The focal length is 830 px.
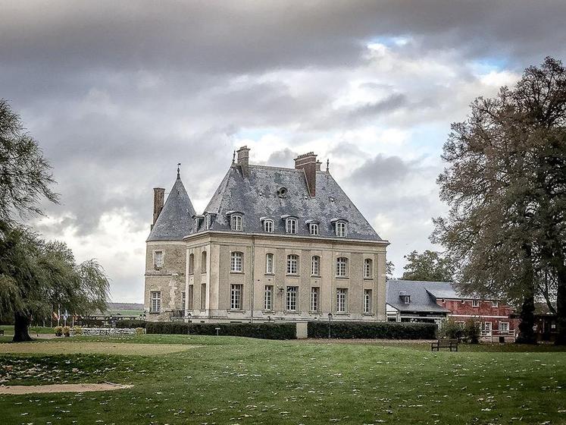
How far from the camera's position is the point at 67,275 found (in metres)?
40.4

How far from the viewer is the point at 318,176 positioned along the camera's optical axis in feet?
200

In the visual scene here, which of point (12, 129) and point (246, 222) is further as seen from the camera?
point (246, 222)

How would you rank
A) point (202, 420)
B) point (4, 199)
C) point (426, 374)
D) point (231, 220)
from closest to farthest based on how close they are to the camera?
point (202, 420) → point (426, 374) → point (4, 199) → point (231, 220)

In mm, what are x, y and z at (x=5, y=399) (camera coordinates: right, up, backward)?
(-5664, -3815, -17047)

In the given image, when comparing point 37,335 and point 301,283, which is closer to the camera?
point 37,335

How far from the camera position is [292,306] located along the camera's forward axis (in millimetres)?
56312

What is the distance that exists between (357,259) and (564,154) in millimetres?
24090

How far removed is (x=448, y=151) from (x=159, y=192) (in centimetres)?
3012

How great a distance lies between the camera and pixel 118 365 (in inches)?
925

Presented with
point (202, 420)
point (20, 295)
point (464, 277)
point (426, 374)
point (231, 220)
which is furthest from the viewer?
point (231, 220)

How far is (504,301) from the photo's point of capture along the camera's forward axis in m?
39.4

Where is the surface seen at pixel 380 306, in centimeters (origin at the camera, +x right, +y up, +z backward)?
(687, -658, -5869)

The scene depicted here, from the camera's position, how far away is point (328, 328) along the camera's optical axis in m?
48.5

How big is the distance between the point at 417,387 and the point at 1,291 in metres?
14.5

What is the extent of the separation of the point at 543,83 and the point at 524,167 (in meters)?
4.89

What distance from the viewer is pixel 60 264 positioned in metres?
40.6

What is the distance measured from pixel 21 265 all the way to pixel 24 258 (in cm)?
27

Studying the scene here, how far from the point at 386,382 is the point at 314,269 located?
128 feet

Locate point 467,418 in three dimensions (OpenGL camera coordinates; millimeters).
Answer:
(2950, -3283, -13320)

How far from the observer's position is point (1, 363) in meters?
25.1

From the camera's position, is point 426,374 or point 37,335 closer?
point 426,374

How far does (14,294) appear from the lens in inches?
1175
